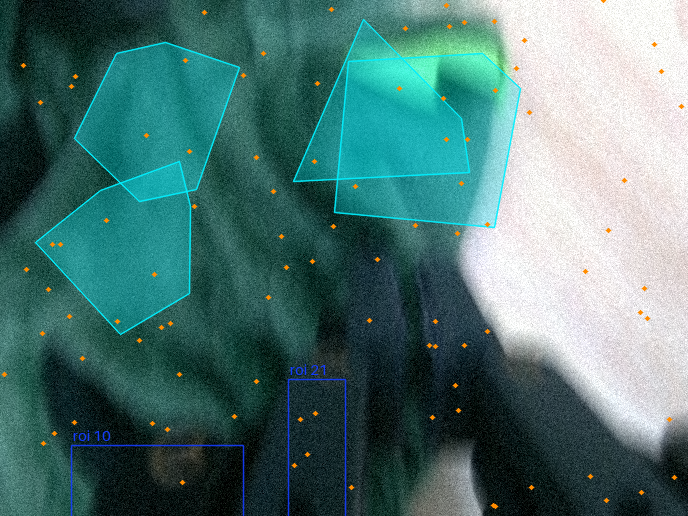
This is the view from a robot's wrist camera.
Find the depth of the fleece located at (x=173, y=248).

roughly 9.7 cm

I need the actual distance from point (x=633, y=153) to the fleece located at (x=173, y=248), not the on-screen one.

roughly 12.7 cm

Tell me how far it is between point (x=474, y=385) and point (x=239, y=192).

roughly 6.4 cm

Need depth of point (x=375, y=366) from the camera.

roughly 7.4 cm

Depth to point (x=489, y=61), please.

roughly 9.9 cm

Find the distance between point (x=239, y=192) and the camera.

roughly 10.4 cm

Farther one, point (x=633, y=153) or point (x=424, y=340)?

point (x=633, y=153)

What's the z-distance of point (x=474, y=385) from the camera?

roughly 7.1 cm

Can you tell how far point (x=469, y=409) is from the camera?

roughly 7.4 cm

